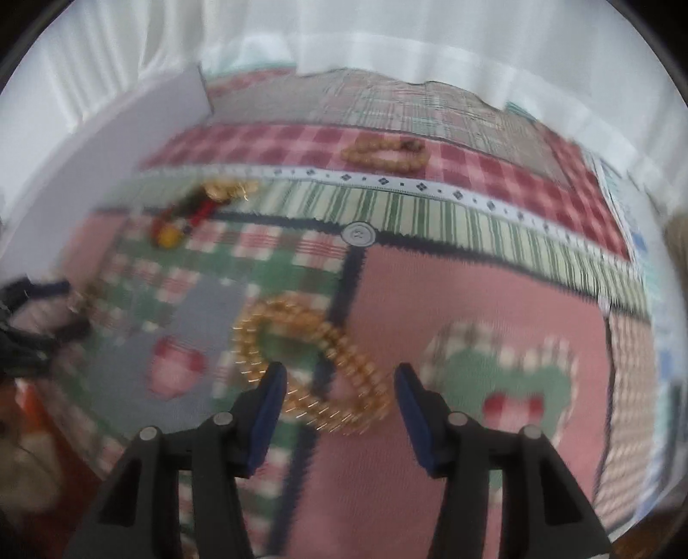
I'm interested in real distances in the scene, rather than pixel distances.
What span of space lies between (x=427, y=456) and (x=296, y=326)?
4.29 inches

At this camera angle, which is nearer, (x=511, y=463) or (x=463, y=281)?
(x=511, y=463)

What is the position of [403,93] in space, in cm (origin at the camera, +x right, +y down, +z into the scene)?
(9.7, -30.7, 30.5)

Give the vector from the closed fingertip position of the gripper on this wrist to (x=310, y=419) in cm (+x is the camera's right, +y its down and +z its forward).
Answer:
(-1.7, 3.0, 0.2)

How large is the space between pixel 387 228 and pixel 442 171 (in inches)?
3.84

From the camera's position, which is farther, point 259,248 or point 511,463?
point 259,248

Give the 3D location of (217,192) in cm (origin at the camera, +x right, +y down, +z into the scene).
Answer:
(-10.3, -8.8, 19.4)

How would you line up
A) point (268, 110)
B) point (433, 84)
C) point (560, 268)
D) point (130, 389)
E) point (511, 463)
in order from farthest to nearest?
point (433, 84)
point (268, 110)
point (560, 268)
point (130, 389)
point (511, 463)

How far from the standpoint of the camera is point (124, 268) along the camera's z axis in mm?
181

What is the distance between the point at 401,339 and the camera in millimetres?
149

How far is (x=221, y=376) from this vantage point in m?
0.143

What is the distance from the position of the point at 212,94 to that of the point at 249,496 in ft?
1.960

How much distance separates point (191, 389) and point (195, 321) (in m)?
0.046

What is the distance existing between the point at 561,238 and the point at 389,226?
0.589 feet

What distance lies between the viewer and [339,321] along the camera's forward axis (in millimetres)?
155

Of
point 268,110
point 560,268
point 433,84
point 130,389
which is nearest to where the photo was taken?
point 130,389

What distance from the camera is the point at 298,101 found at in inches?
11.66

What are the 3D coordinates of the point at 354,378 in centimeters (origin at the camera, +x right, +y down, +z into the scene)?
(0.8, 4.4, 14.0)

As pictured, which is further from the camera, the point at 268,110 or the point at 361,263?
the point at 268,110

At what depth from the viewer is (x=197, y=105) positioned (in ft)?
0.891

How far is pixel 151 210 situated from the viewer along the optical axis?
211 mm

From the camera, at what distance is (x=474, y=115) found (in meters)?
0.282

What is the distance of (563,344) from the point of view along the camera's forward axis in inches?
5.53

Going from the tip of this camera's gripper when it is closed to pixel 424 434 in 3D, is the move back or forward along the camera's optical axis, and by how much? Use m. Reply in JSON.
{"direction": "back", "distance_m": 0.060}

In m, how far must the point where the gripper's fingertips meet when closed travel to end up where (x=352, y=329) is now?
0.030

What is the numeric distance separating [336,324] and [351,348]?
0.017 meters

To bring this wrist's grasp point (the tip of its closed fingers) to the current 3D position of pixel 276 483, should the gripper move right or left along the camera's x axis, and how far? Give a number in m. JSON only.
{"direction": "left", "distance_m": 0.035}
